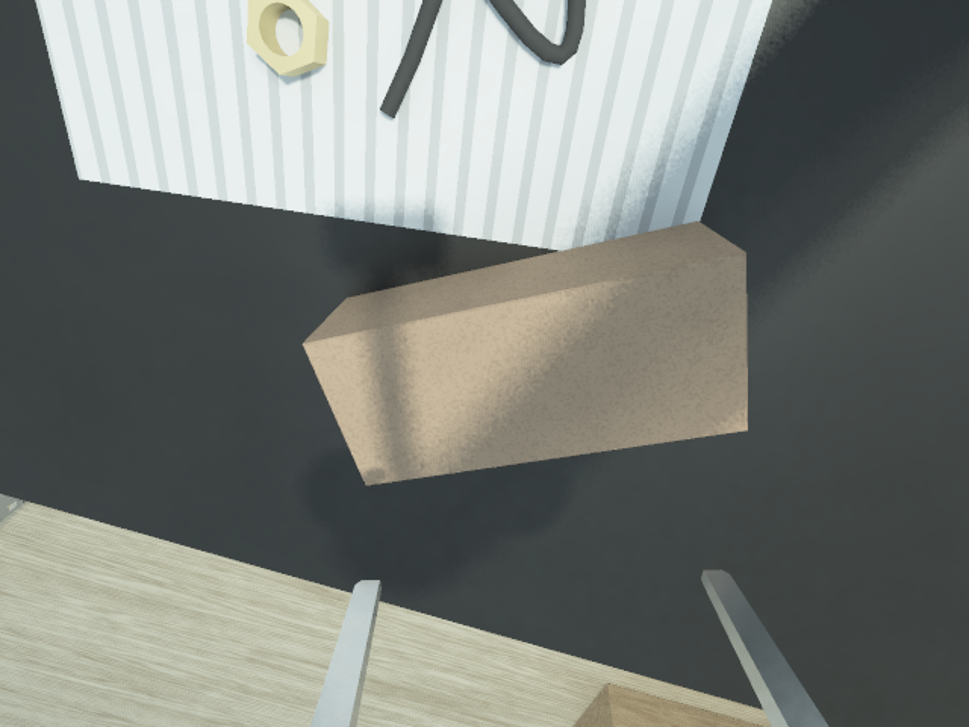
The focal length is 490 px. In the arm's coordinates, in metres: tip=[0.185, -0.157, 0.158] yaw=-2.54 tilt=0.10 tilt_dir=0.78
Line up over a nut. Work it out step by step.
Nut: pixel (268, 41)
Where the gripper would land: (537, 436)
Gap right in the image ≈ -0.106 m
Gap up in the image ≈ 0.147 m
Image right, in the arm's axes = (cos(yaw), sin(yaw)) = (cos(-2.54), sin(-2.54)) = (-0.824, -0.566)
Image up, in the arm's axes = (-sin(yaw), cos(yaw)) = (0.566, -0.824)
Move = gap right × image right + gap up × image up = -0.106 × (-0.824, -0.566) + 0.147 × (0.566, -0.824) = (0.171, -0.061) m
New position = tip + move = (0.185, -0.157) + (0.171, -0.061) = (0.356, -0.218) m
Length of the move = √(0.171² + (-0.061)²) = 0.182 m
Lined up before moving (within 0.02 m)? 0.182 ≥ 0.02, so no
